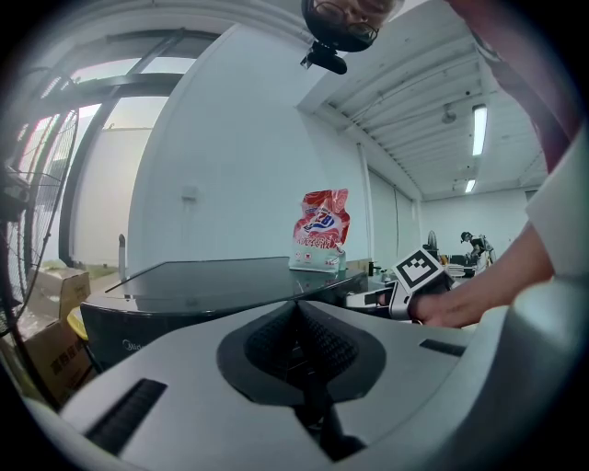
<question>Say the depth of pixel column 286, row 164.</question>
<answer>113.5 centimetres.</answer>
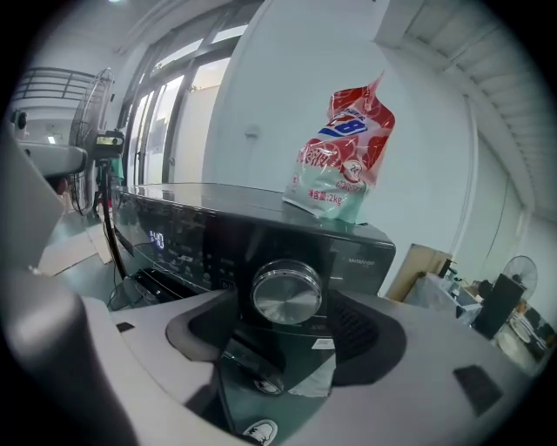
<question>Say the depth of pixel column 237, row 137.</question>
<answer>81.3 centimetres.</answer>
